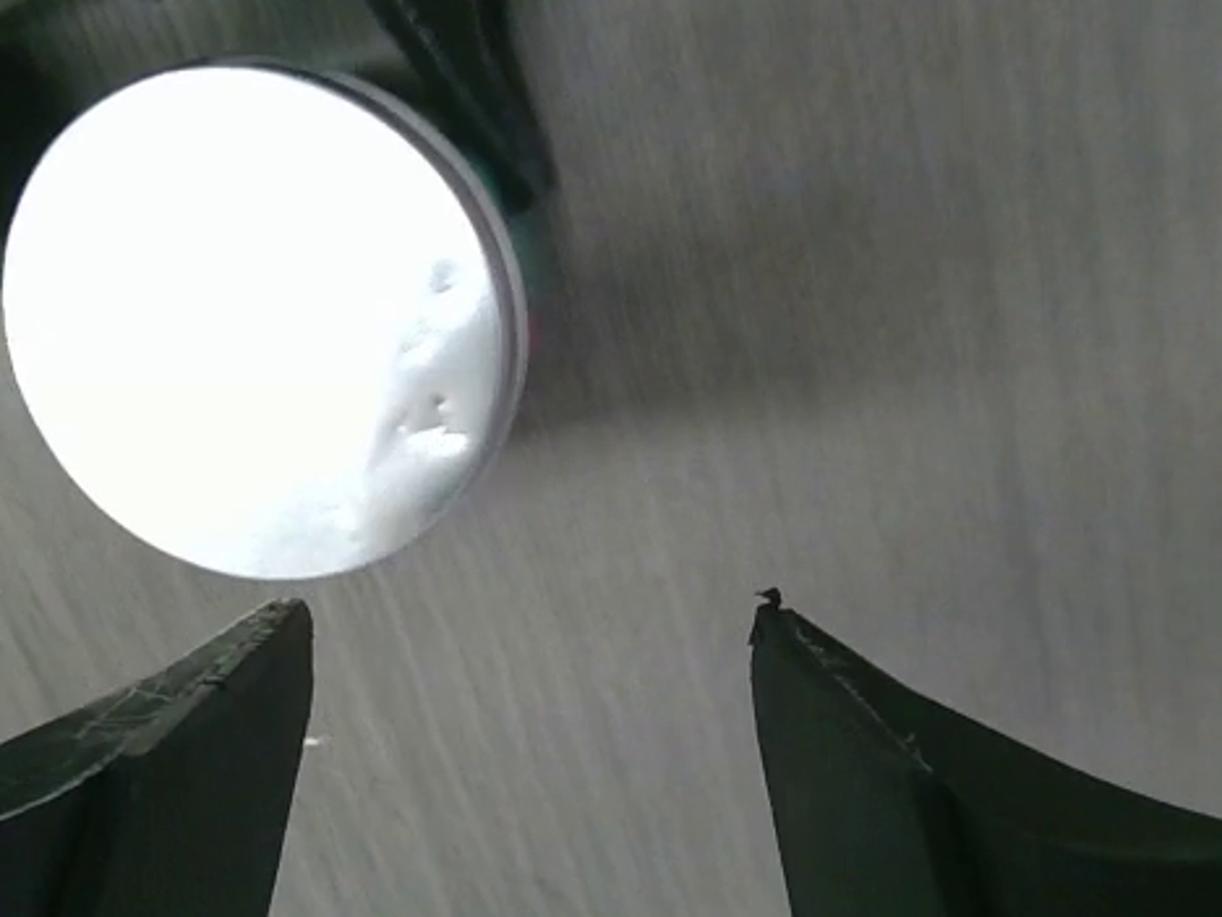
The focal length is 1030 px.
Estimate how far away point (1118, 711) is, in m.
0.247
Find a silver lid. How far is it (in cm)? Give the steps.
Location: (267, 301)
Edges: (6, 322), (523, 322)
Span in the image = 523 - 6 = 517 px
Real span ≈ 8.3 cm
Distance = focal length × real span / span in the image = 1030 × 8.3 / 517 = 16.5 cm
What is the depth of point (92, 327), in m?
0.162
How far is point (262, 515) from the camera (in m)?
0.171
